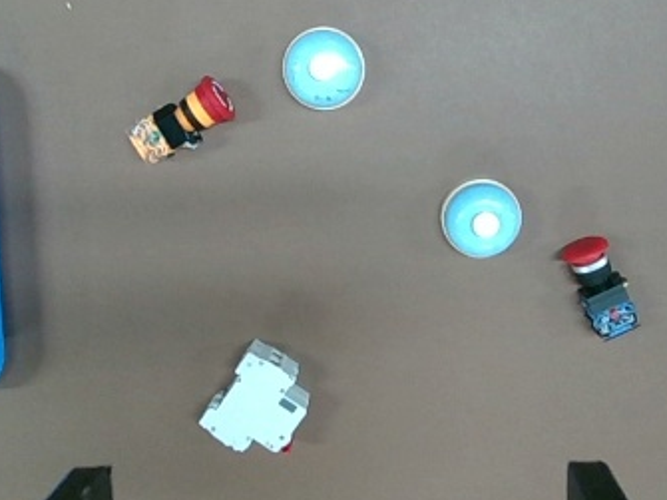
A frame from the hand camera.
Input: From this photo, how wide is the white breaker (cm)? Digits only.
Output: 6.0
